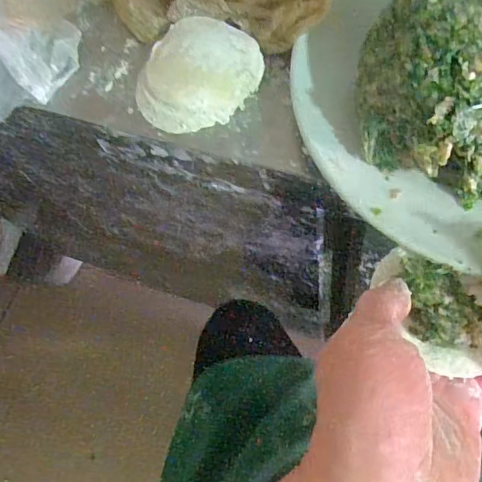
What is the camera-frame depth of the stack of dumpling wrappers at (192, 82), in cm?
34.0
